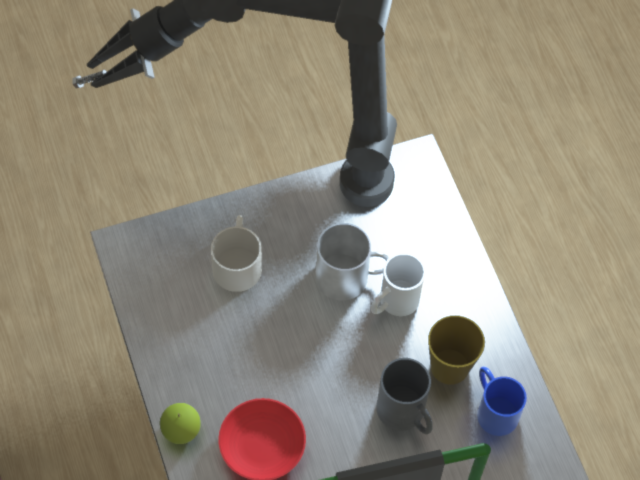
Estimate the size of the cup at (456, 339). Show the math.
True size ≈ 11.3 cm
Edges: (456, 315), (456, 383)
Size in the image = 383 - 315 = 68 px
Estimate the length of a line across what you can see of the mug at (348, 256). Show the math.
True size ≈ 12.4 cm
Edges: (318, 287), (368, 236)
Size in the image = sqrt((368 - 318)^2 + (287 - 236)^2) = 71 px
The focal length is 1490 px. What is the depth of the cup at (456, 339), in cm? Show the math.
Depth = focal length * true size / size in the image = 1490 * 11.3 / 68 = 247.6 cm
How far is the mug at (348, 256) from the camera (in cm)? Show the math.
Depth = focal length * true size / size in the image = 1490 * 12.4 / 71 = 260.2 cm
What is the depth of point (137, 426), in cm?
315.3
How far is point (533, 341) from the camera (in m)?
3.273
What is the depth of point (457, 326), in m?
2.408
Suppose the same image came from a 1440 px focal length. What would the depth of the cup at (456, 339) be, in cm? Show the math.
Depth = focal length * true size / size in the image = 1440 * 11.3 / 68 = 239.3 cm
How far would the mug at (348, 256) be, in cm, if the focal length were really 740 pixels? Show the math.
Depth = focal length * true size / size in the image = 740 * 12.4 / 71 = 129.2 cm
